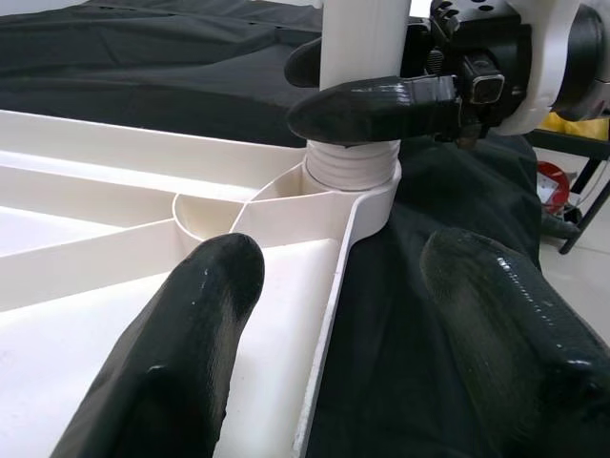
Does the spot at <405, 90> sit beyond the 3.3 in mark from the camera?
Yes.
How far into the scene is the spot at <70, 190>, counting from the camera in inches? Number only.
8.7
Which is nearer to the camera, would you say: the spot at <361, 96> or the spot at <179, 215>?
spot at <361, 96>
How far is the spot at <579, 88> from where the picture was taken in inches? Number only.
6.6
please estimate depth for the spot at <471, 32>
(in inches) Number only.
6.1
